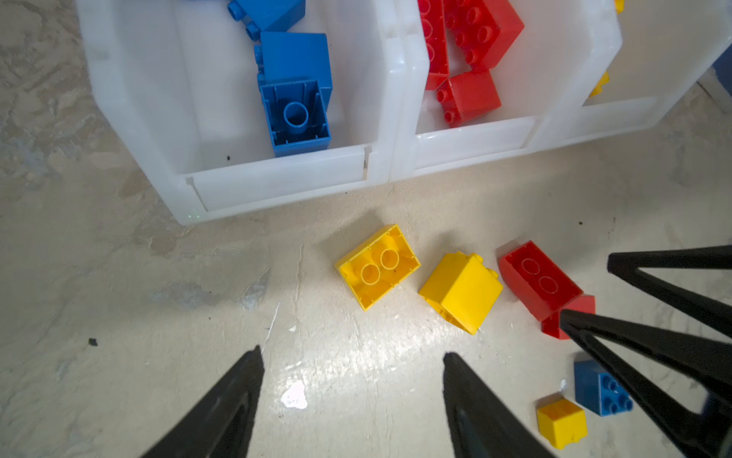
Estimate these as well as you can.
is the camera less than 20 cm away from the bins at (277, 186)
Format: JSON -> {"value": true}
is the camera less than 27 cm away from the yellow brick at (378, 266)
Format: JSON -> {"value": true}
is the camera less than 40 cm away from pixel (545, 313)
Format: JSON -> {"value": true}
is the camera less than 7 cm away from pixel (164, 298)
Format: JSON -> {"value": false}
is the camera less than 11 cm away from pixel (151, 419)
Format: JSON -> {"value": false}
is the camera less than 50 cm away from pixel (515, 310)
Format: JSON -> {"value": true}
